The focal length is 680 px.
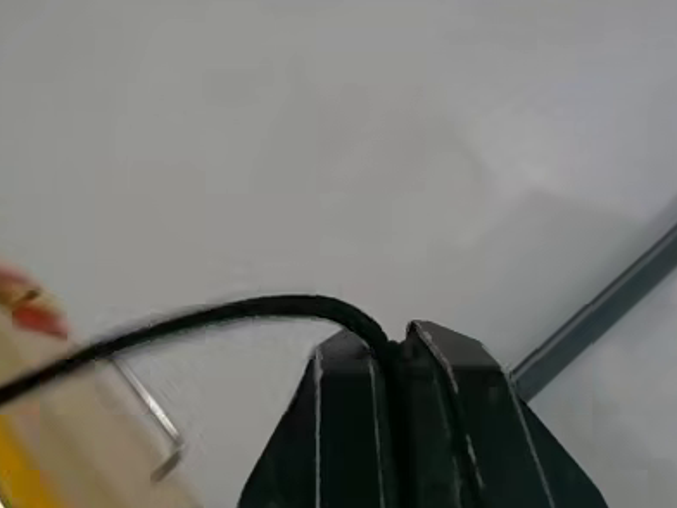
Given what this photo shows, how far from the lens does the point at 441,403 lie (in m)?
0.072

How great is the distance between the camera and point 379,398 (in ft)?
0.247

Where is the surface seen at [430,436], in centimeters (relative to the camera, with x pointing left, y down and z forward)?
(-0.9, 1.9, 7.0)

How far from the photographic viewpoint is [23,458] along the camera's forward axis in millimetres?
345

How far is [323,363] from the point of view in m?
0.082

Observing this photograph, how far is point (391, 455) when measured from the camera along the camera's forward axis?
68 mm

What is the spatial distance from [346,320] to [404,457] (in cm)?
2.5

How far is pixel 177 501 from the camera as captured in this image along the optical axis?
1.306ft

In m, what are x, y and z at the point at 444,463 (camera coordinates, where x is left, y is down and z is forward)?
(-0.010, 0.021, 0.067)

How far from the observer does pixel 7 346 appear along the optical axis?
363 millimetres

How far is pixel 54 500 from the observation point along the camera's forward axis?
341 mm

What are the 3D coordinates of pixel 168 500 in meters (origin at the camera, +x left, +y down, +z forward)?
(0.099, 0.144, 0.389)

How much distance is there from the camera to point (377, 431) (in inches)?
2.76

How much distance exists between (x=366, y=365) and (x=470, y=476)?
2.0 centimetres

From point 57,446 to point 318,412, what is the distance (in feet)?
1.055
